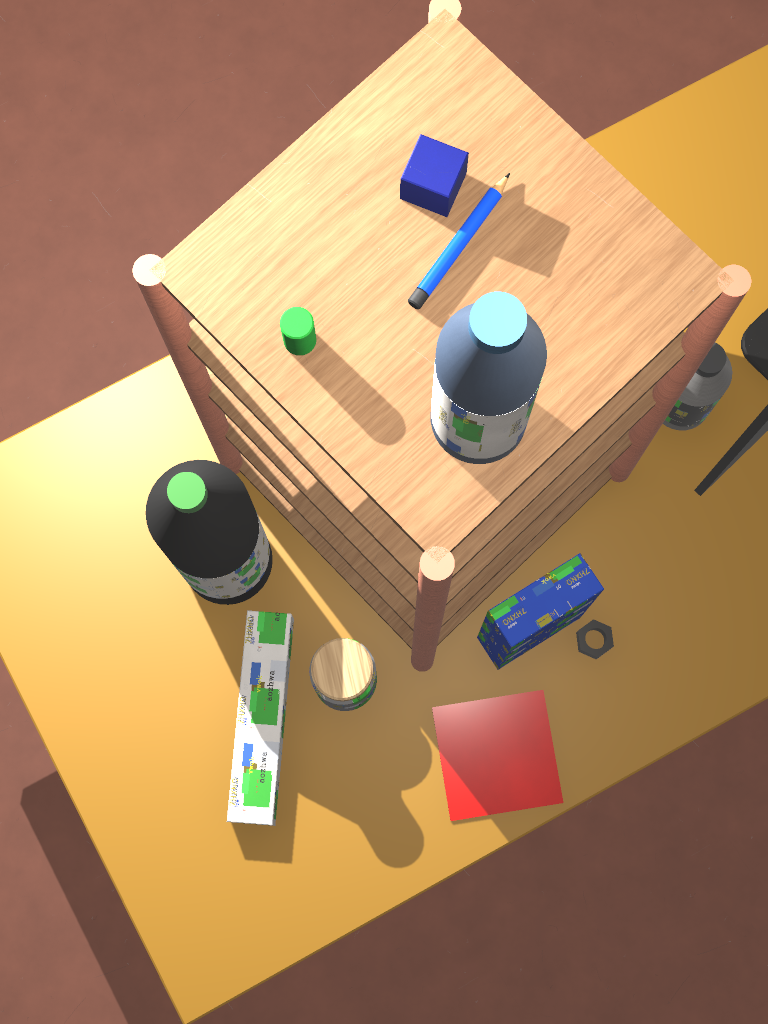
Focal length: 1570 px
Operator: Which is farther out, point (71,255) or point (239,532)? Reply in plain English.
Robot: Comparing how far point (71,255) and point (239,532) are from the camera, the farther is point (71,255).
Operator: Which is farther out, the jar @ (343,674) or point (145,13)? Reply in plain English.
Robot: Comparing how far the jar @ (343,674) and point (145,13) are from the camera, the farther is point (145,13).
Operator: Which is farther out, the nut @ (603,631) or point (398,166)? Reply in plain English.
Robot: Comparing how far the nut @ (603,631) and point (398,166) are from the camera, the farther is the nut @ (603,631).
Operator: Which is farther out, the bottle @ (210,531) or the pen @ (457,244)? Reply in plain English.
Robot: Comparing how far the bottle @ (210,531) and the pen @ (457,244) are from the camera, the farther is the bottle.
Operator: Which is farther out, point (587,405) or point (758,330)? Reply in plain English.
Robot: Comparing how far point (587,405) and point (758,330) are from the camera, the farther is point (758,330).
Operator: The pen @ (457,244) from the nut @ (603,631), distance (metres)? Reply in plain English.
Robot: In the real scene, the pen @ (457,244) and the nut @ (603,631) are separated by 0.58m, point to point.
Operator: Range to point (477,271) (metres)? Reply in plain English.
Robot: The photo places point (477,271) at a depth of 1.02m.
